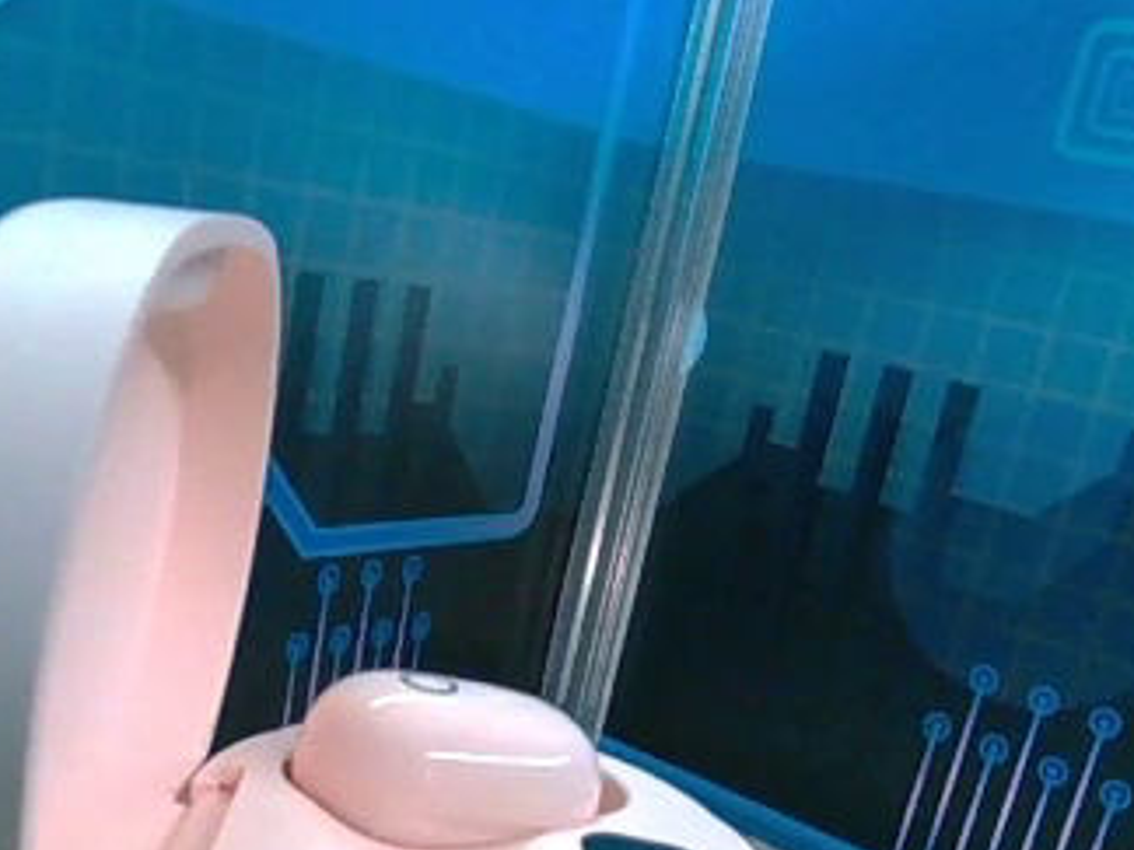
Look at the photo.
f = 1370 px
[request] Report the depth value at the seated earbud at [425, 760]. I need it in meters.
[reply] 0.084 meters.
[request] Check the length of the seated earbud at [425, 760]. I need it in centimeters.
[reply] 2.0 centimeters.
